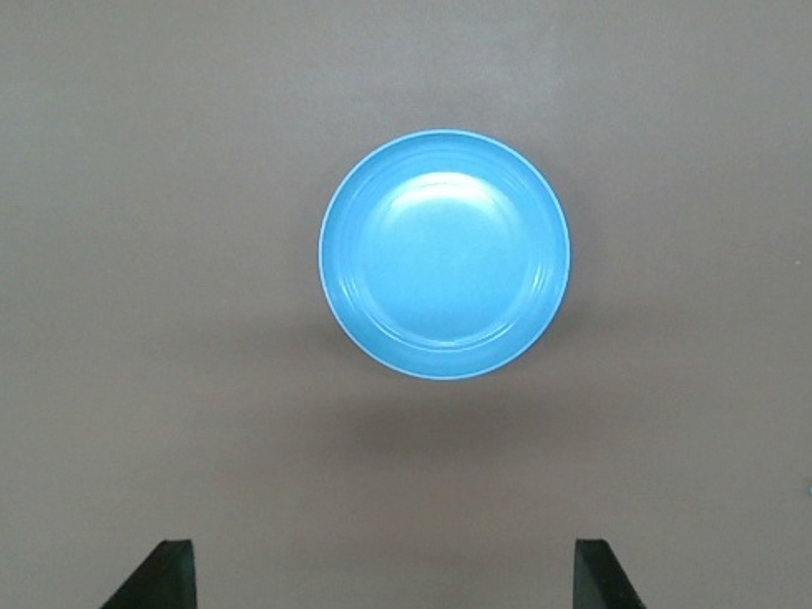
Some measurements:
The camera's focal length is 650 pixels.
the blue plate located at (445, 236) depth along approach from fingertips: 37 cm
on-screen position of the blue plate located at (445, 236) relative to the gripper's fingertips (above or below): above
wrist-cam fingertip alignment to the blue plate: 2 cm right; 9 cm up
